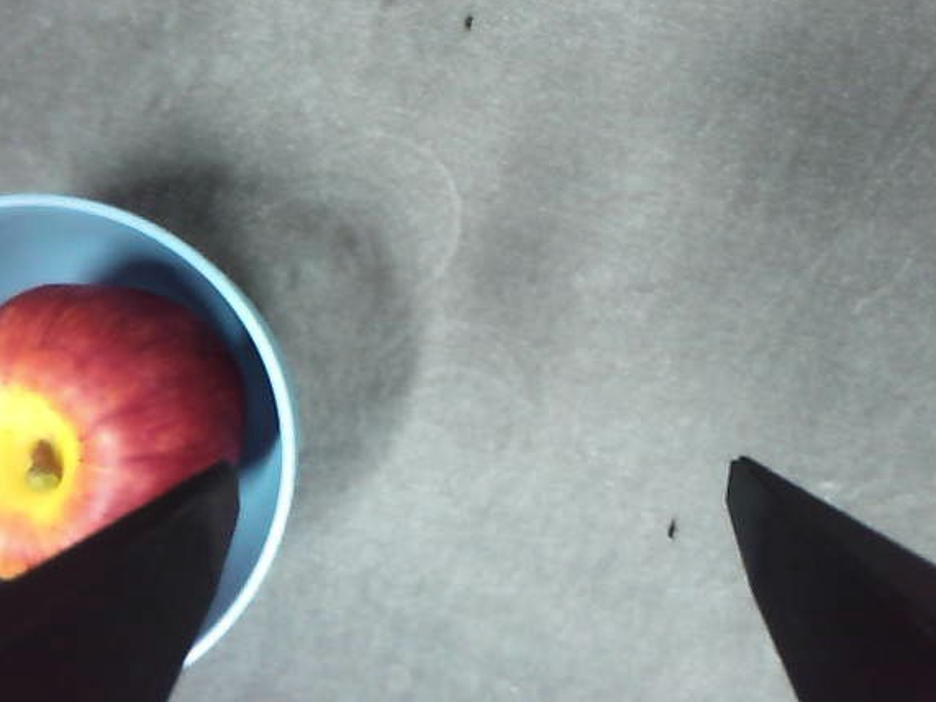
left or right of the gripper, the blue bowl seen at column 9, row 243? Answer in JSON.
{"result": "left"}
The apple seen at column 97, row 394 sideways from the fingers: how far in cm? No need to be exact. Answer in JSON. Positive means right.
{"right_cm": -8}
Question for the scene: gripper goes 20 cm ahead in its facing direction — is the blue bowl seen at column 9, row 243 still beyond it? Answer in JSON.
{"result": false}
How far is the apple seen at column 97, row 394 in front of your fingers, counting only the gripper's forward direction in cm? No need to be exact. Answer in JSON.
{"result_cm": 4}
